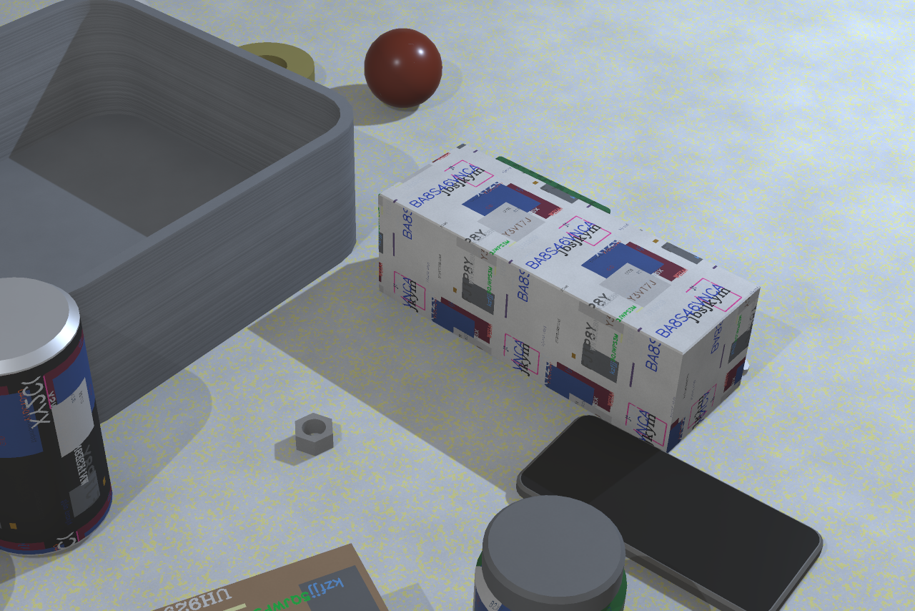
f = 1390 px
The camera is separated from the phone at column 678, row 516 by 681 mm.
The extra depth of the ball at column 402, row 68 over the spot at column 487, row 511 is 261 mm.
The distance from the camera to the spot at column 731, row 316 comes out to 711 mm.
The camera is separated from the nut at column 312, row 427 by 728 mm.
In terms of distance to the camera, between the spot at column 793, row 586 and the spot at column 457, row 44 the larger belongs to the spot at column 457, row 44.
